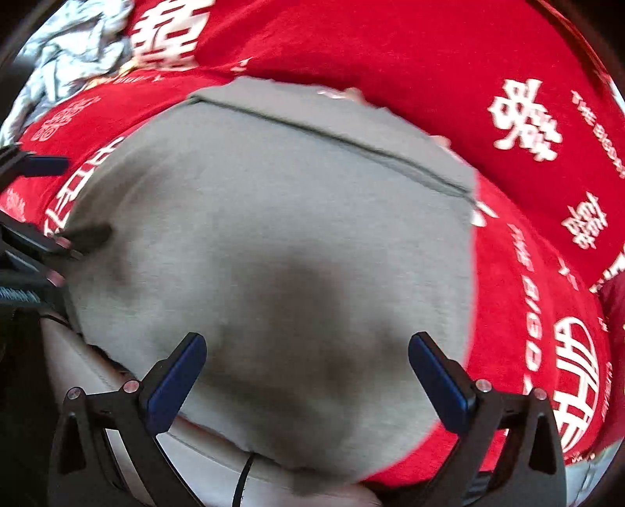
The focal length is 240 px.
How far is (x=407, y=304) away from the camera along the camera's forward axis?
15.3cm

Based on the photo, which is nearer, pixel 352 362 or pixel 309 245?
pixel 352 362

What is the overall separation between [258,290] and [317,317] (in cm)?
4.0

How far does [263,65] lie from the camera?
340 mm

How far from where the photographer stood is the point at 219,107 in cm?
24.8

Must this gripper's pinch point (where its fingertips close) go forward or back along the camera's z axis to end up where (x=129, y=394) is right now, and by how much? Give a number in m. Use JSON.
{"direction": "back", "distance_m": 0.074}

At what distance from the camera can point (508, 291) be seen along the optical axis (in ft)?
0.576

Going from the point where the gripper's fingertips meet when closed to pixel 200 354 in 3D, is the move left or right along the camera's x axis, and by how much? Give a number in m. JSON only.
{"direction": "left", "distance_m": 0.050}

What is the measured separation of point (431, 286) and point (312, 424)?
125 mm

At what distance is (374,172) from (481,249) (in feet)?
0.436

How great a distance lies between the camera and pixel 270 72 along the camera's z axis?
1.169 ft

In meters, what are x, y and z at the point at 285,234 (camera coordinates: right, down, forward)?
(-0.015, -0.022, 0.172)

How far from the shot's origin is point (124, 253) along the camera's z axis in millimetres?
142

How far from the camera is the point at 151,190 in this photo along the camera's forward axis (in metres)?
0.173

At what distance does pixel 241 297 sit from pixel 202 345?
0.155ft

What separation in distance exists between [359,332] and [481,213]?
0.218 m

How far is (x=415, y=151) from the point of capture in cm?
24.2

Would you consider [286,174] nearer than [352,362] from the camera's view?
No

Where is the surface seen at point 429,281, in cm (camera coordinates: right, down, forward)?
(9.1, 1.2, 16.3)

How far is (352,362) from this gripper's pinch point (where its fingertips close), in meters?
0.033

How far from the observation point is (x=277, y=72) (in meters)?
0.351

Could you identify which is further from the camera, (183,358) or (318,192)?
(318,192)

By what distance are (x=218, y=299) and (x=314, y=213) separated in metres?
0.096

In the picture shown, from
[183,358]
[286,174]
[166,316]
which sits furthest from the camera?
[286,174]

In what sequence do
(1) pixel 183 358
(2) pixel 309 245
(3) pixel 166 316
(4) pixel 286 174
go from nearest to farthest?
(1) pixel 183 358 → (3) pixel 166 316 → (2) pixel 309 245 → (4) pixel 286 174

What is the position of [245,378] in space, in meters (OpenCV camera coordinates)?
(-0.034, 0.063, 0.120)

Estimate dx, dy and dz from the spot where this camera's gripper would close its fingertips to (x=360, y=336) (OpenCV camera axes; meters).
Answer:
(0.031, 0.007, 0.010)
